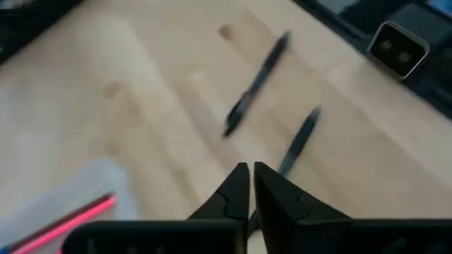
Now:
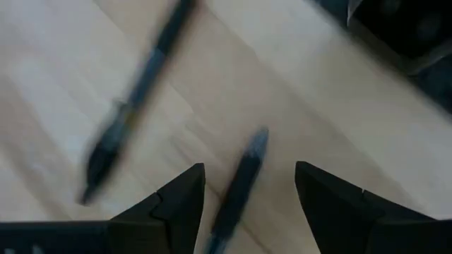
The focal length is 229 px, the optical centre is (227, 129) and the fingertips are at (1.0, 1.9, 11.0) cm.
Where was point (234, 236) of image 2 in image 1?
[299, 158]
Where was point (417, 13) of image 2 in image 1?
[397, 49]
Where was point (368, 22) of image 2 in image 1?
[375, 53]
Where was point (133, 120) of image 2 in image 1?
[250, 101]
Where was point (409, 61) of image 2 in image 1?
[399, 73]
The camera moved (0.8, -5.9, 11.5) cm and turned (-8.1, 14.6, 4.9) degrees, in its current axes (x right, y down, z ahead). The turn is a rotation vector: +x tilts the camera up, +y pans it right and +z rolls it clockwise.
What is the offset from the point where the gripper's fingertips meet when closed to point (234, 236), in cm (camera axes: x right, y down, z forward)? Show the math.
Match in image 1: (299, 158)
Lens distortion: small
Without the rotation = (299, 158) rotated by (8.1, -14.6, -4.9) degrees = (239, 121)
Parallax in y = 121 - 236 = -115 px
Pixels from centre = 121 - 129 = -8 px
Depth = (focal length × move down - pixels from centre × move ahead) / parallax = (229 × (-5.9) - (-8) × 11.5) / (-115) = (-1351.1 - (-92)) / (-115) = -1259.1 / (-115) = 10.9 cm
Right of the camera = (x - centre x) × depth / focal length = (234 - 227) × 10.9 / 229 = 0.3 cm
Down from the camera = (y - centre y) × depth / focal length = (236 - 129) × 10.9 / 229 = 5.1 cm
Offset = (right, down, depth) - fingertips = (0.3, 5.1, 10.9) - (1.0, 1.9, 11.0) = (-0.7, 3.2, -0.1) cm
Between the fingers? no
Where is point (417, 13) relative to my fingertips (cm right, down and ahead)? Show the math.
Match in image 1: (397, 49)
Lens distortion: small
Without the rotation = (397, 49) rotated by (8.1, -14.6, -4.9) degrees = (319, 13)
Parallax in x = 319 - 417 = -98 px
Pixels from centre = 319 - 227 = 92 px
Depth = (focal length × move right - pixels from centre × move ahead) / parallax = (229 × 0.8 - 92 × 11.5) / (-98) = (183.2 - 1058) / (-98) = -874.8 / (-98) = 8.9 cm
Right of the camera = (x - centre x) × depth / focal length = (417 - 227) × 8.9 / 229 = 7.4 cm
Down from the camera = (y - centre y) × depth / focal length = (13 - 129) × 8.9 / 229 = -4.5 cm
Offset = (right, down, depth) - fingertips = (7.4, -4.5, 8.9) - (1.0, 1.9, 11.0) = (6.4, -6.4, -2.1) cm
Between the fingers? no
